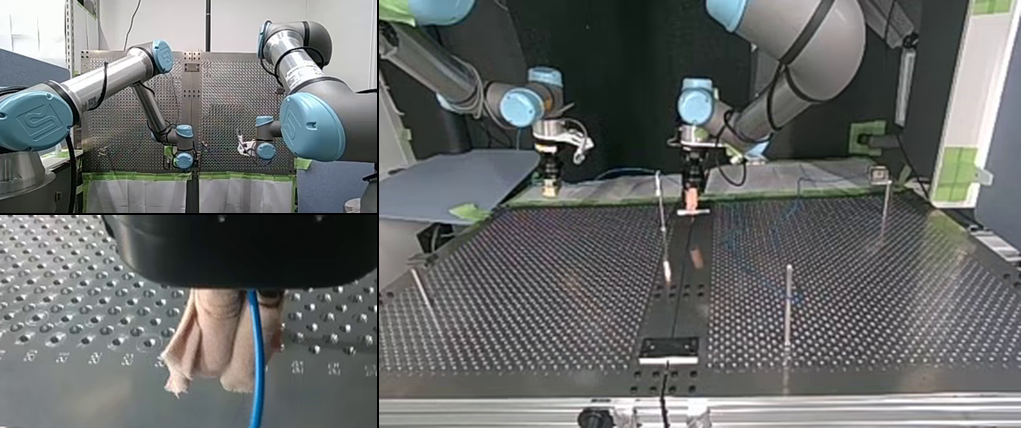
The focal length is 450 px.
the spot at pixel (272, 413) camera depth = 230 millimeters
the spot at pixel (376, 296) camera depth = 299 millimeters
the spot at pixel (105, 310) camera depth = 307 millimeters
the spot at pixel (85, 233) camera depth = 389 millimeters
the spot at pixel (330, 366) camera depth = 254 millimeters
